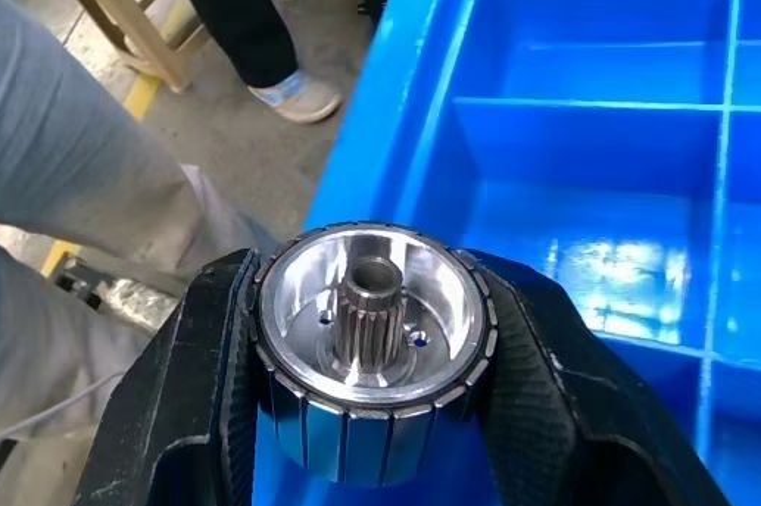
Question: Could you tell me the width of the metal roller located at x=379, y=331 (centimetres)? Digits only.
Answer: 3.1

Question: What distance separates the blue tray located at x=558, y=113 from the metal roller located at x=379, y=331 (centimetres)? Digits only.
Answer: 8.3

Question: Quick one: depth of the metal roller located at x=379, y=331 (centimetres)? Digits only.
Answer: 7.7

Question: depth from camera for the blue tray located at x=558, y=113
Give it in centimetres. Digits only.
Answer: 13.2

